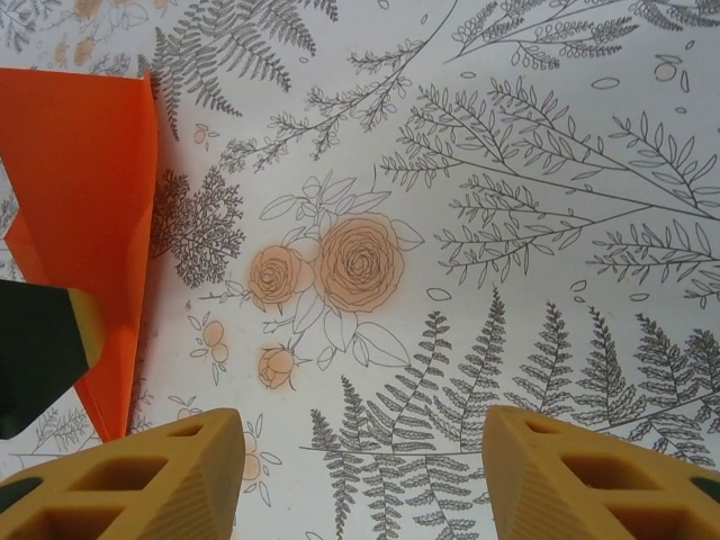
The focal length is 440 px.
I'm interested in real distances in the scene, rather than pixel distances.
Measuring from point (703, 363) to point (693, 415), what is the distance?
0.015 m

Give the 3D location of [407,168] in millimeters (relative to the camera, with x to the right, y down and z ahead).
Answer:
(18, -40, 174)

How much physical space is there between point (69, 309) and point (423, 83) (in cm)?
17.2

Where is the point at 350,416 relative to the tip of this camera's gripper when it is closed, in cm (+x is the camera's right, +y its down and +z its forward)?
(-0.5, 2.3, 7.8)

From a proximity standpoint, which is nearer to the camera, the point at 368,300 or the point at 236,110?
the point at 368,300

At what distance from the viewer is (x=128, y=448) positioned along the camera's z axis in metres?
0.074

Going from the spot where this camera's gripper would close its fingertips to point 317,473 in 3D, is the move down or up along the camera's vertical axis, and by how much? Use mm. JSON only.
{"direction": "down", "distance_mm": 46}

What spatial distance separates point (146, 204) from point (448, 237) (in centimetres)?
16.4

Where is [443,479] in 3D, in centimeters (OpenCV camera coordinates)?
(2.9, 7.3, 15.3)

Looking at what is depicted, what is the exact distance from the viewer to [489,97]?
163mm

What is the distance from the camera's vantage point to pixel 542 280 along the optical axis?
0.482 ft

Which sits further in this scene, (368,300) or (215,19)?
(215,19)

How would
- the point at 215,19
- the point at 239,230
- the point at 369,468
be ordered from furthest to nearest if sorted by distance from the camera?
the point at 215,19 → the point at 239,230 → the point at 369,468

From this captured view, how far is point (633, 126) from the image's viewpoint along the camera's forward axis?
0.141 m

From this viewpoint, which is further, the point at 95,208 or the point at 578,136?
the point at 95,208

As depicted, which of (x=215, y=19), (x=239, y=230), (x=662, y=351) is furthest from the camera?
(x=215, y=19)

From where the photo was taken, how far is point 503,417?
8.5cm

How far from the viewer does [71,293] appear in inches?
7.27

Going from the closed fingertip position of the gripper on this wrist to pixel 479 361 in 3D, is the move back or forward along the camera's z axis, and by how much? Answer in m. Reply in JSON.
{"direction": "forward", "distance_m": 0.059}

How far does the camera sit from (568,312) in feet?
0.466

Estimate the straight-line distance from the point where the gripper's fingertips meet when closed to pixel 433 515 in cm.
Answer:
8.2

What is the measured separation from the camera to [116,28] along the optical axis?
27.5 cm

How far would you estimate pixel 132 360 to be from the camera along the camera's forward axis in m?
0.225

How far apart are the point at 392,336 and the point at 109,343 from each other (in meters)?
0.146

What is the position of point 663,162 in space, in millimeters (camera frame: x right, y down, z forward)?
(93, -33, 136)

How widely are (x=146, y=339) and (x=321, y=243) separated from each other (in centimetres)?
11.2

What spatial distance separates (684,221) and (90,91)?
10.44 inches
